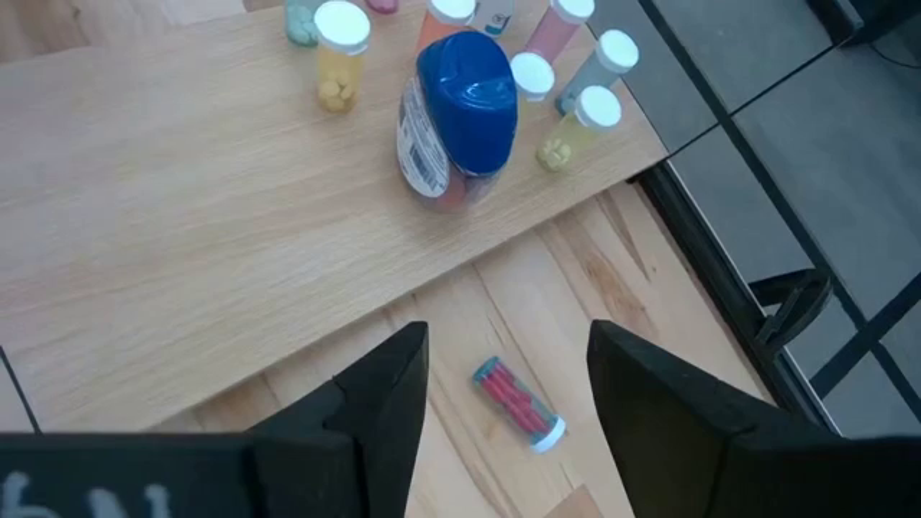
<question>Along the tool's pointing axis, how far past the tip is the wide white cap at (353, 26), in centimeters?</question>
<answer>15.9 cm or so.</answer>
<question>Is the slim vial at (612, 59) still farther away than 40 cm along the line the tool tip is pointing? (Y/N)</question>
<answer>N</answer>
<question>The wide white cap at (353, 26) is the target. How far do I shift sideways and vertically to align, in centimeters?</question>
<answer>6.6 cm left and 8.2 cm up.</answer>
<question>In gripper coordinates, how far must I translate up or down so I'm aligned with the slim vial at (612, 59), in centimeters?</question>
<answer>Move the gripper 7.0 cm up.</answer>
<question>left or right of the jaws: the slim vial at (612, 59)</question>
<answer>Going by the photo, right.</answer>
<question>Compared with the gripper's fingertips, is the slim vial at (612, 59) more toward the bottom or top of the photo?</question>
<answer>The slim vial at (612, 59) is closer to the top edge than the gripper's fingertips.</answer>
